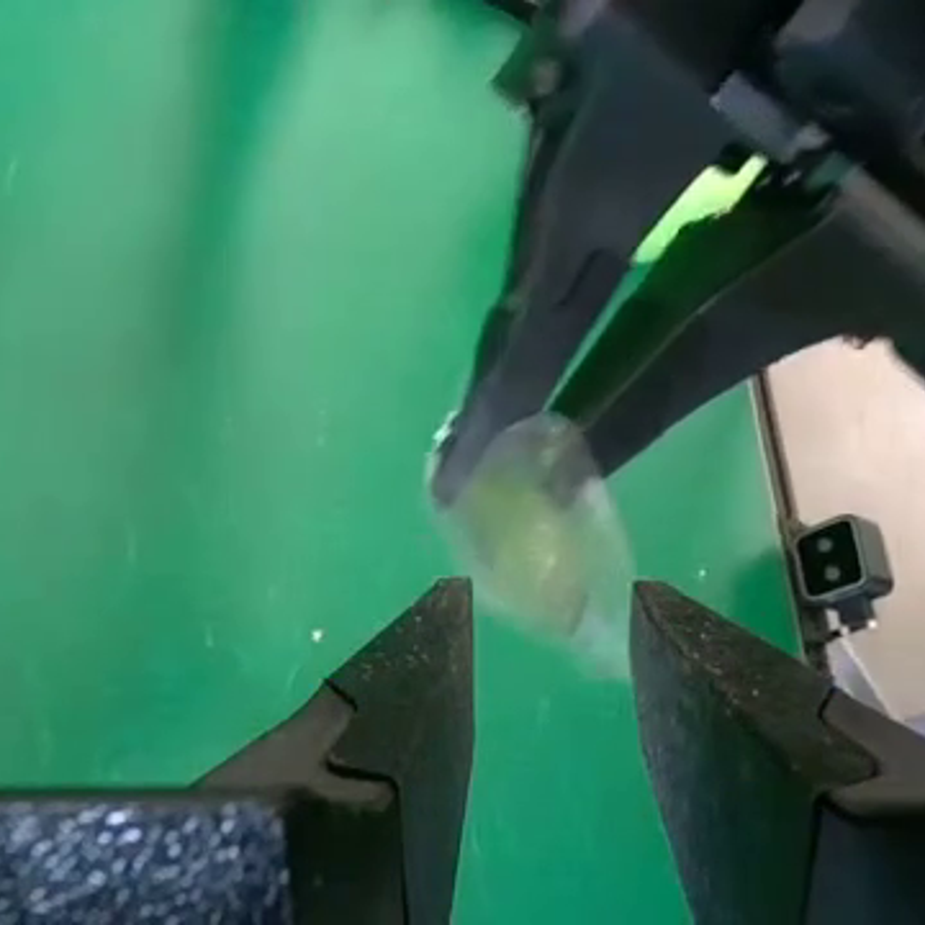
Measured from the fingertips, the candy near 535,525 is 2.0 cm away.
